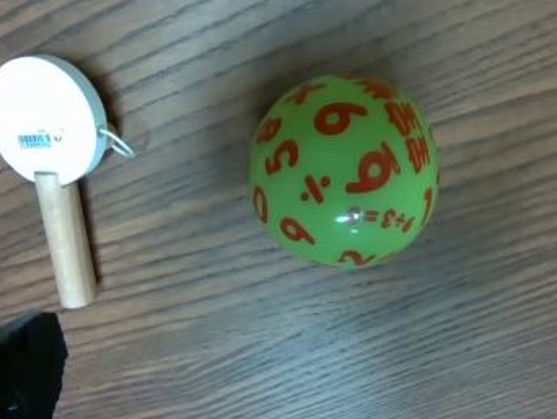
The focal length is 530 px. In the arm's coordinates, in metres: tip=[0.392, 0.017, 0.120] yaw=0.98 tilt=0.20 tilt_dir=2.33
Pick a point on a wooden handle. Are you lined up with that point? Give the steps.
Wooden handle: pixel (59, 198)
Spot straight below the gripper: (297, 217)
Gap right in the image ≈ -0.092 m
Gap up in the image ≈ -0.011 m (measured in the arm's xy plane; from this camera angle, the point appears above the landing spot)
Image right, in the arm's axes = (cos(yaw), sin(yaw)) = (cos(0.98), sin(0.98)) = (0.557, 0.830)
Image up, in the arm's axes = (-sin(yaw), cos(yaw)) = (-0.830, 0.557)
Move = gap right × image right + gap up × image up = -0.092 × (0.557, 0.830) + (-0.011) × (-0.830, 0.557) = (-0.042, -0.082) m
Target = tip + move = (0.392, 0.017) + (-0.042, -0.082) = (0.350, -0.065) m
Length of the move = √((-0.042)² + (-0.082)²) = 0.092 m
Lined up (within 0.02 m)? 0.092 ≥ 0.02, so no
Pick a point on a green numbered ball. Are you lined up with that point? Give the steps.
Green numbered ball: pixel (346, 152)
Spot straight below the gripper: (297, 217)
Gap right in the image ≈ 0.014 m
Gap up in the image ≈ 0.019 m
Image right, in the arm's axes = (cos(yaw), sin(yaw)) = (cos(0.98), sin(0.98)) = (0.557, 0.830)
Image up, in the arm's axes = (-sin(yaw), cos(yaw)) = (-0.830, 0.557)
Move = gap right × image right + gap up × image up = 0.014 × (0.557, 0.830) + 0.019 × (-0.830, 0.557) = (-0.008, 0.022) m
Target = tip + move = (0.392, 0.017) + (-0.008, 0.022) = (0.384, 0.039) m
Length of the move = √((-0.008)² + 0.022²) = 0.023 m
Lined up (within 0.02 m)? 0.023 ≥ 0.02, so no
